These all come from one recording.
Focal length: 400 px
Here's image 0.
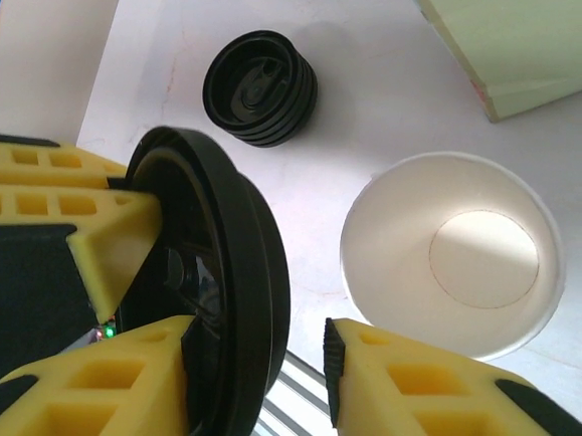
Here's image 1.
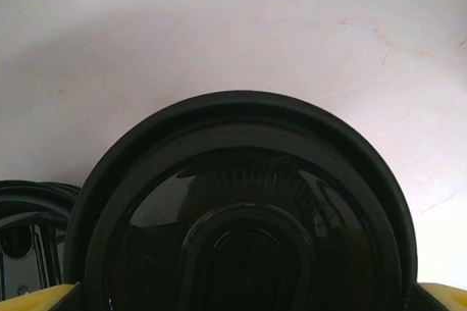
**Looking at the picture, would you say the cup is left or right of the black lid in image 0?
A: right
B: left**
A: right

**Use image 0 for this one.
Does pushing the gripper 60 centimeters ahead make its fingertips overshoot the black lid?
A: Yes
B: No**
A: Yes

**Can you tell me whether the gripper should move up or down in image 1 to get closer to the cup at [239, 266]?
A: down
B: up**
B: up

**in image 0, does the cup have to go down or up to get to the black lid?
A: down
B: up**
B: up

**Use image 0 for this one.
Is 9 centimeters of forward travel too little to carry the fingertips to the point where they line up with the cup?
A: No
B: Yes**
B: Yes

